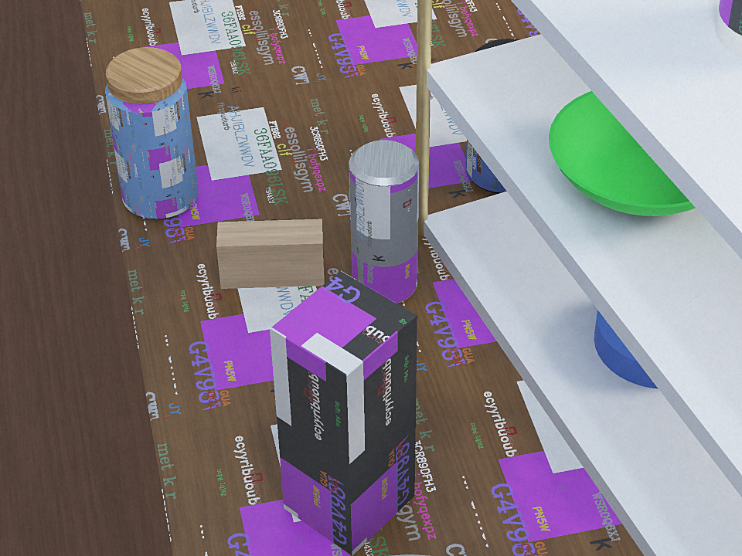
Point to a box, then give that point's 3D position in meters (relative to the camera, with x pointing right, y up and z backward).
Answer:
[345, 409], at (-0.016, -0.082, -0.981)

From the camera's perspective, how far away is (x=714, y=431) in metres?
0.941

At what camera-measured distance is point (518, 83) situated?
119.1 centimetres

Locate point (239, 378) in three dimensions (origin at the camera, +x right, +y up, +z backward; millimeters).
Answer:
(-101, -78, -1208)

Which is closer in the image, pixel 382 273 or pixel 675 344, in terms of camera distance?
pixel 675 344

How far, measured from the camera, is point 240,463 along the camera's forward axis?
1.147m

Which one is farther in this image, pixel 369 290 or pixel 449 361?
pixel 449 361

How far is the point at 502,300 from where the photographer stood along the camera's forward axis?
4.079 feet

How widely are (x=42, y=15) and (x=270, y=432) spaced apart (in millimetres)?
1866

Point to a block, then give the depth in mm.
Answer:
(270, 253), 1254 mm

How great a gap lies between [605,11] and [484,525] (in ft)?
1.207

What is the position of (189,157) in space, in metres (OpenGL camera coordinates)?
(-0.152, 0.101, -1.314)

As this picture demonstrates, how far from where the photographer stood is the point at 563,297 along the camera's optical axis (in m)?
1.245

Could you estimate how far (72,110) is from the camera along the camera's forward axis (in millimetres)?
2655

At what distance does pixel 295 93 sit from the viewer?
1.467m

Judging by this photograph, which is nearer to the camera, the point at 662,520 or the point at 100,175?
the point at 662,520

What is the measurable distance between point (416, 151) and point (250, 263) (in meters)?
0.162

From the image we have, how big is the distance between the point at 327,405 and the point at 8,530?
1146mm

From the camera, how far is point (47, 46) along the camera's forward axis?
9.151 ft
